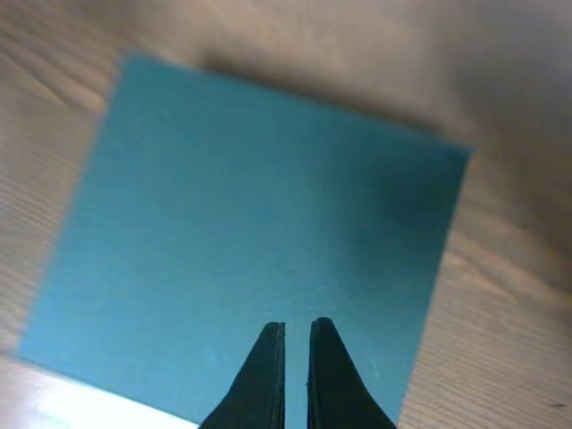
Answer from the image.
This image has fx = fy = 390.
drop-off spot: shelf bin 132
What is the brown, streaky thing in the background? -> It is a wooden surface, or one with a wood-grain look.
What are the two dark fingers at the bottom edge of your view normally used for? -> They are used for gripping and picking things up.
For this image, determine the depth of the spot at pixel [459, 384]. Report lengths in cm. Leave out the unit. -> 27.3
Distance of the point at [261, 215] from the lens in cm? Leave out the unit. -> 20.7
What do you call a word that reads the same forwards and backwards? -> It is called a palindrome.
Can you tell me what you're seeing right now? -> I see a flat teal square lying on a brown wood-grain surface, with a bright patch at the lower left and two dark gripper fingers at the bottom.
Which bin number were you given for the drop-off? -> Bin 132.
